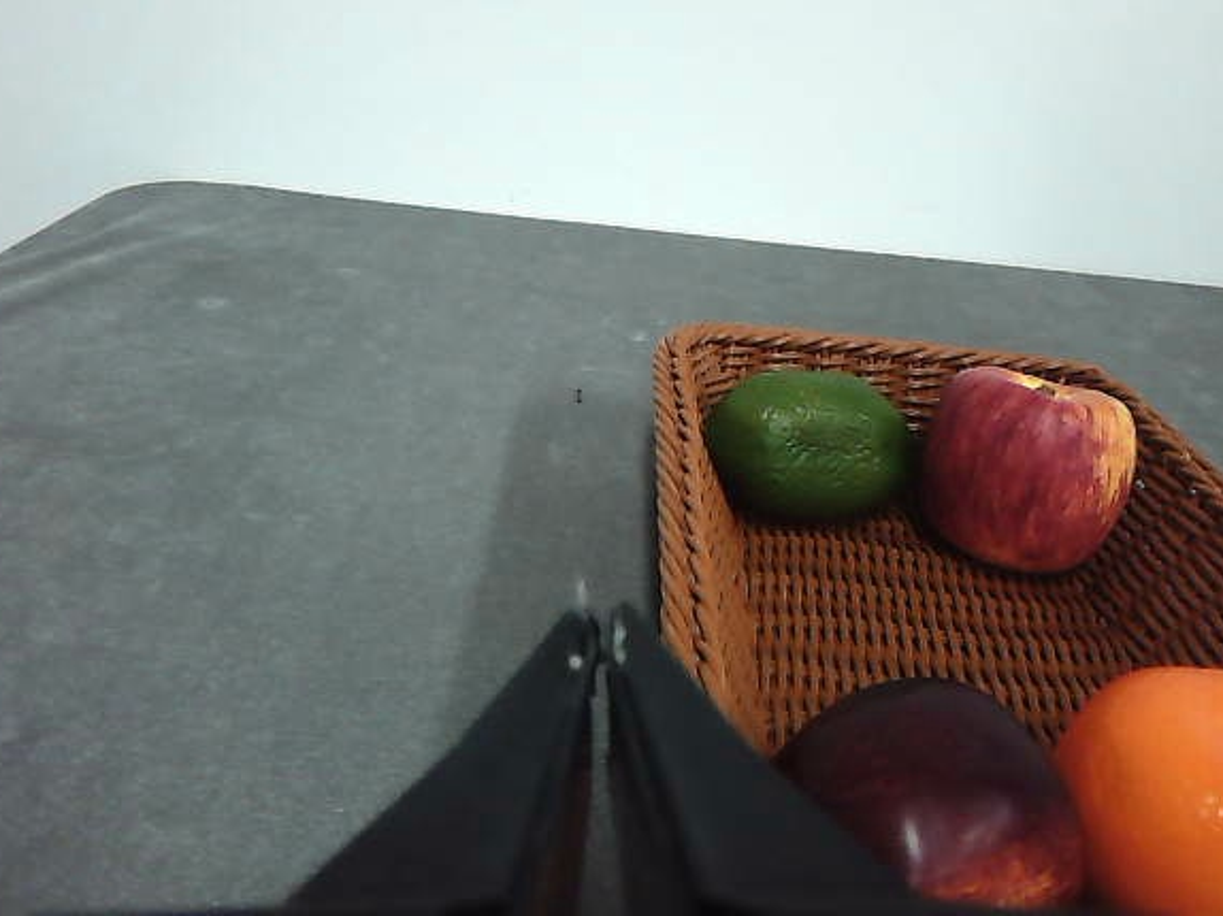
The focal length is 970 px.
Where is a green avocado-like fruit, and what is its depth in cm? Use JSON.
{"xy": [810, 444], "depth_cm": 35.1}
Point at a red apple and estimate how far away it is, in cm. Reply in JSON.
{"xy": [1030, 465], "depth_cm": 33.1}
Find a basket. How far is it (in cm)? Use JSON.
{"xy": [699, 535], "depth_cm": 27.3}
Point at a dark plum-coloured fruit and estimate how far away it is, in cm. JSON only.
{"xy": [934, 791], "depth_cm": 19.4}
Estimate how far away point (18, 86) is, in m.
0.694
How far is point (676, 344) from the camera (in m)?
0.401
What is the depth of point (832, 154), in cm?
70.8
